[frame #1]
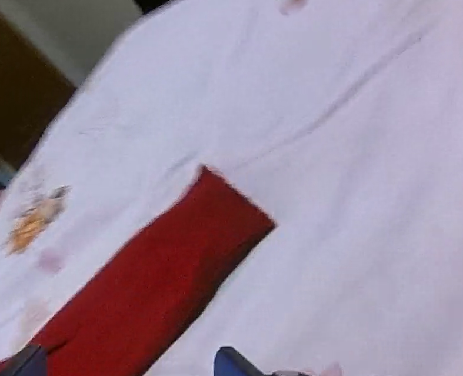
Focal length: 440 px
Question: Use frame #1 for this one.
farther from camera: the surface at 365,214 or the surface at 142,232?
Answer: The surface at 142,232 is further away.

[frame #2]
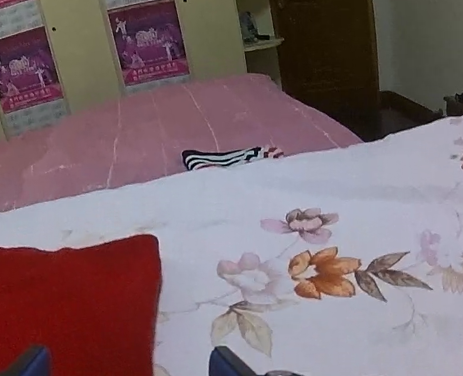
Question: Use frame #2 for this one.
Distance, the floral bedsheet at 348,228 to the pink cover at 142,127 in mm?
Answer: Just about 1219mm.

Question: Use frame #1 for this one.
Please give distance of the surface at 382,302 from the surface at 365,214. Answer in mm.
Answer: Just about 43mm.

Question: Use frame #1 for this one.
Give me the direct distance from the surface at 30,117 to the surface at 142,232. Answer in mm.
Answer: About 3177mm.

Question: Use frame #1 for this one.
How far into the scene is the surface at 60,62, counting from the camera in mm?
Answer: The camera is 3227mm from the surface at 60,62.

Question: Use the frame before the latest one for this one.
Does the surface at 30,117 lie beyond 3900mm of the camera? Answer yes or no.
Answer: no

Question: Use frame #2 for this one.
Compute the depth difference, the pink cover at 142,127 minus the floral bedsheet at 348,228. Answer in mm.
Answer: By about 1126mm.

